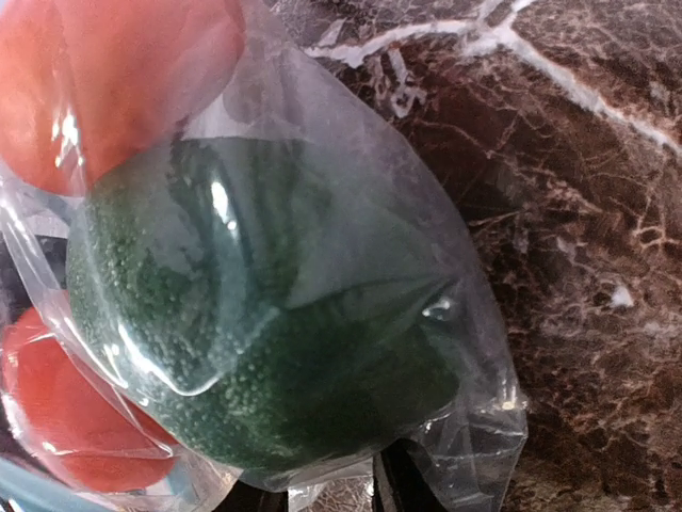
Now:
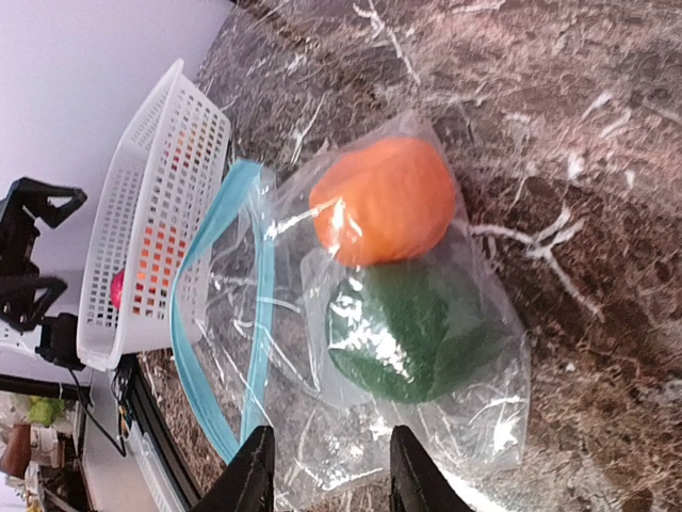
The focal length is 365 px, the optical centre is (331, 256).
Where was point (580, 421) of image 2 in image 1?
[653, 433]
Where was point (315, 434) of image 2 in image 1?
hidden
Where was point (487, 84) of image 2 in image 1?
out of view
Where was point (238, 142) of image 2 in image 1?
hidden
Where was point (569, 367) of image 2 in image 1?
[620, 297]
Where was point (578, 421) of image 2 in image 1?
[648, 433]
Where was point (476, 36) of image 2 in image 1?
out of view
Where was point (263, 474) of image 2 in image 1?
on the gripper
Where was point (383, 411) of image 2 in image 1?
hidden
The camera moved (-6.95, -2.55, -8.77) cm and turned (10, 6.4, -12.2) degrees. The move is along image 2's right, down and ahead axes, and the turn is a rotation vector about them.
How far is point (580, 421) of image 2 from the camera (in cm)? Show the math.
Match in image 1: (653, 433)
Lens distortion: too large to triangulate
Depth ≈ 12.8 cm
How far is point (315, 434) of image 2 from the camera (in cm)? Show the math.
Match in image 1: hidden, so can't triangulate
Depth ≈ 22.9 cm
